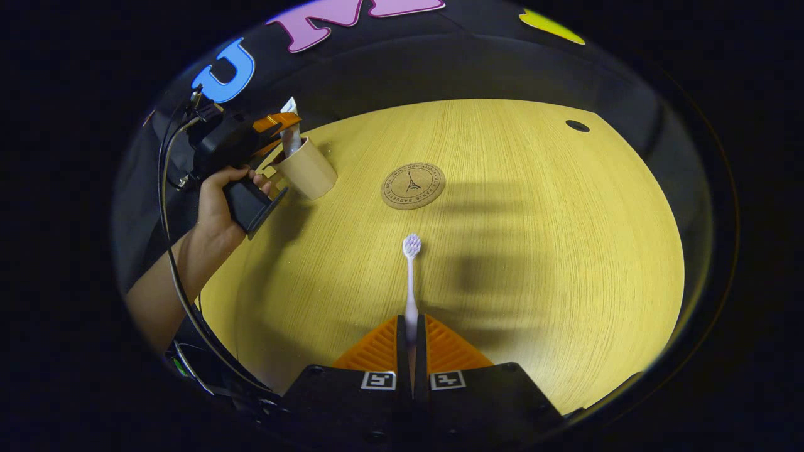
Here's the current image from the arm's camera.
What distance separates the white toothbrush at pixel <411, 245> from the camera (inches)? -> 7.6 in.
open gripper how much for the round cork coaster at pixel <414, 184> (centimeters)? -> 9.2 cm.
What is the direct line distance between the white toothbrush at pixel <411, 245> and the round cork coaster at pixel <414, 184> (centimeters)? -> 11.6 cm.
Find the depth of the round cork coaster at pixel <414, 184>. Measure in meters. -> 0.269 m.
